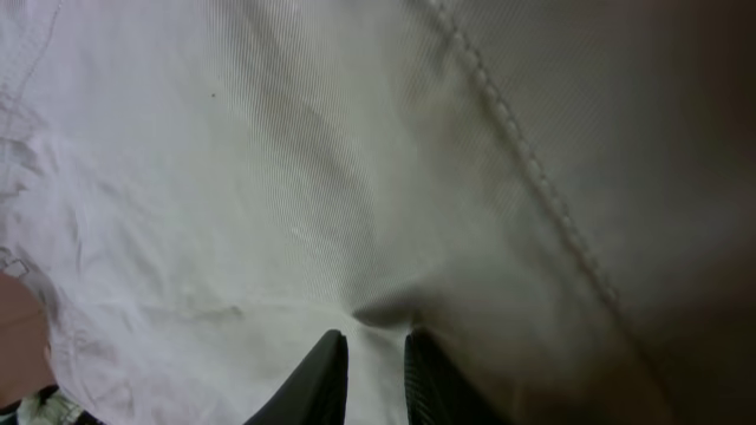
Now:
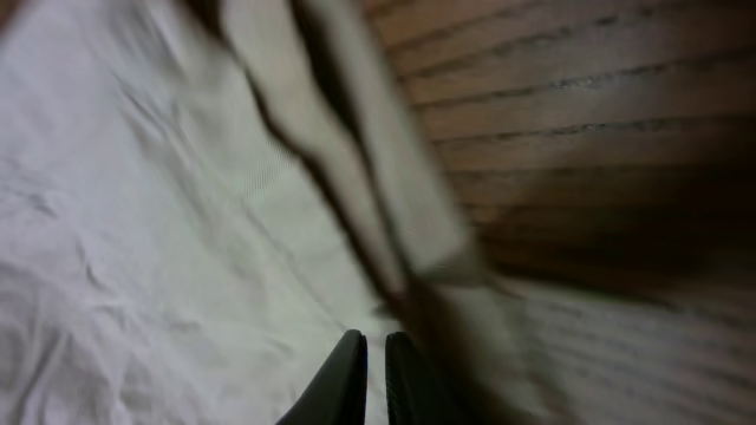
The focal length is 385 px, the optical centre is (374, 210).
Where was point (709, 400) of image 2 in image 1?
out of view
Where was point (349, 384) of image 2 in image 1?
on the gripper
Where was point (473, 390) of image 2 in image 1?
out of view
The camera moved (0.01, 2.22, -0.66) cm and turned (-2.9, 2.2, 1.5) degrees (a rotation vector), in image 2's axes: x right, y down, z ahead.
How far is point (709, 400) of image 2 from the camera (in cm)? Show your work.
In image 1: out of view, so can't triangulate
Depth by eye ≈ 8.1 cm
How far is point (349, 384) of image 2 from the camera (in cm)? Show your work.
In image 1: it moves with the camera, so can't triangulate
Depth by eye ≈ 6.7 cm
